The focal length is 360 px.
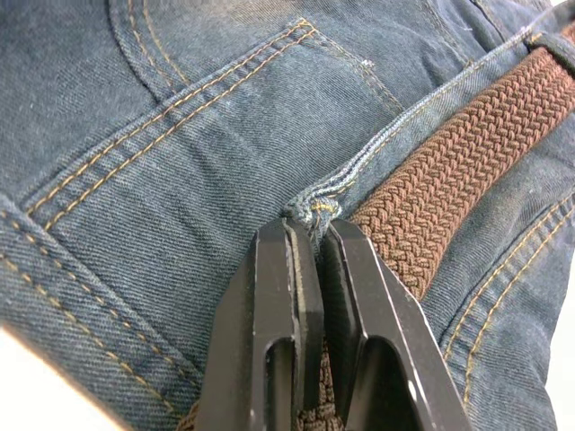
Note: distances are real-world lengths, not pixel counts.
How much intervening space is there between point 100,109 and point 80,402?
70 mm

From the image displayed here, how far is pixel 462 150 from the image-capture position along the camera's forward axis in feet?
0.376

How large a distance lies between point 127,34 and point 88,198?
0.052m

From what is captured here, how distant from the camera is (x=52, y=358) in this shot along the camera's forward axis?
0.071 m

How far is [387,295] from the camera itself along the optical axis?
6.4cm

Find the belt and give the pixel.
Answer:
[449, 171]

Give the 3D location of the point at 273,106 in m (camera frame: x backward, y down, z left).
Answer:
(-0.113, -0.034, 0.004)

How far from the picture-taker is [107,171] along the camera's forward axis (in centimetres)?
8.7

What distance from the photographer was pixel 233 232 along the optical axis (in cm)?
9.6

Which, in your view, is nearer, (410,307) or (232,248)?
(410,307)

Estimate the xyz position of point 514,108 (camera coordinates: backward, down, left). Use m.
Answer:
(-0.125, -0.038, -0.082)

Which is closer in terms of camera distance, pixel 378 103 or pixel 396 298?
pixel 396 298

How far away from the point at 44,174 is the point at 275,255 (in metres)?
0.057

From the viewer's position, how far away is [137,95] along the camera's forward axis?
3.86 inches

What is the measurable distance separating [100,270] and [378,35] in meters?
0.139

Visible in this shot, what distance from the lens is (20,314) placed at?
7.3 cm

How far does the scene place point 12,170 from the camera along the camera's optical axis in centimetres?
7.9

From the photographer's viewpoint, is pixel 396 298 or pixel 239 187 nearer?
pixel 396 298
